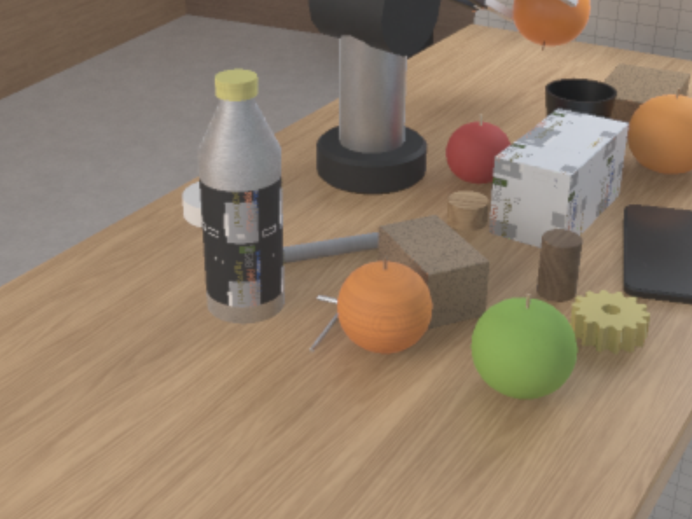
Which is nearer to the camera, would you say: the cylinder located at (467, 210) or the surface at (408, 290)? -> the surface at (408, 290)
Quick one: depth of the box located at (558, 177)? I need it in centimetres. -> 85.1 cm
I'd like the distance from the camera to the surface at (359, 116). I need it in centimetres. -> 96.1 cm
